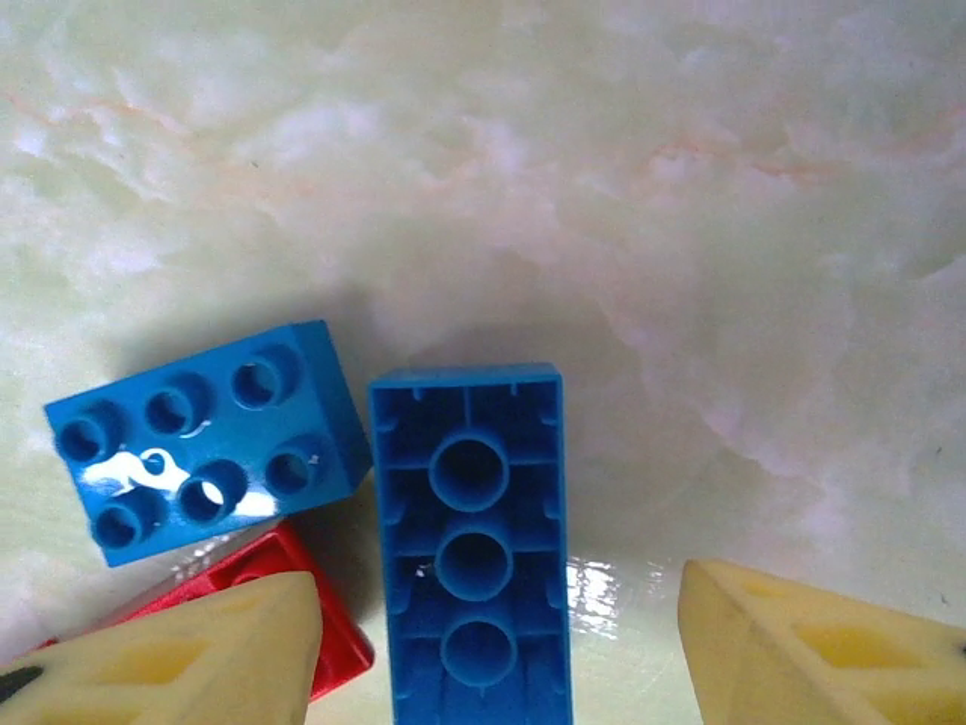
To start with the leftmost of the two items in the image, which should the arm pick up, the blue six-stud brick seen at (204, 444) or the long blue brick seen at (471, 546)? the blue six-stud brick
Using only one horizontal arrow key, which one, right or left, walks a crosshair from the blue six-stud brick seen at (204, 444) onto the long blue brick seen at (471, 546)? right
